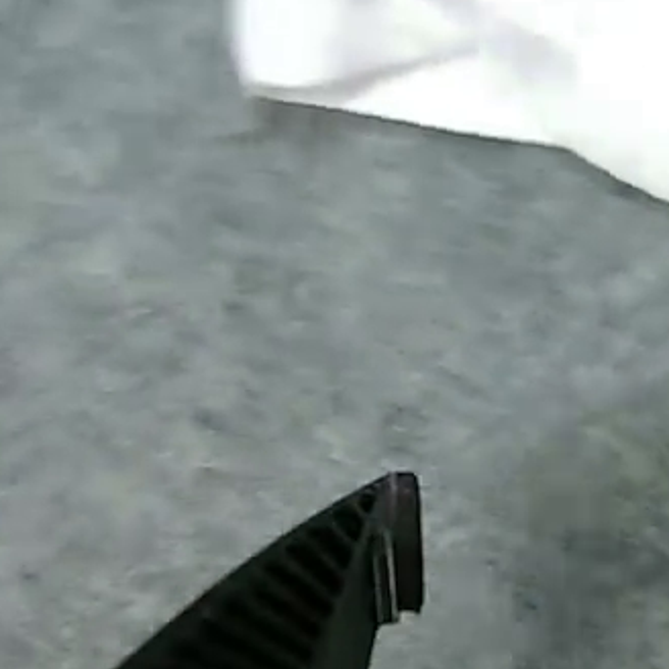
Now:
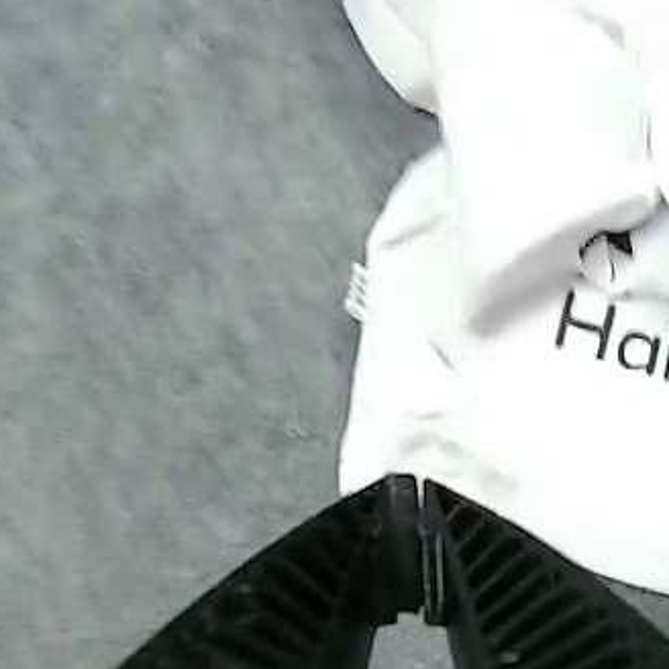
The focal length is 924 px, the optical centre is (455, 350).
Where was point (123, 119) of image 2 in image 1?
out of view
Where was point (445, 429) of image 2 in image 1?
out of view
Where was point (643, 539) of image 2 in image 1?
out of view
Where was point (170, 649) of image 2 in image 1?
on the gripper
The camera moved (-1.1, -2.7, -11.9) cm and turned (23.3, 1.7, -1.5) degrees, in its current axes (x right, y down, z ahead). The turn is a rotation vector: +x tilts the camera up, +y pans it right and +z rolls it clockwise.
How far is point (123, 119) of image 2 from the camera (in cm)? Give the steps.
Same point in image 1: out of view, so can't triangulate
Estimated depth ~ 28.6 cm
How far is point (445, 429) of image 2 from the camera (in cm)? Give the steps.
Same point in image 1: out of view, so can't triangulate
Estimated depth ~ 27.3 cm
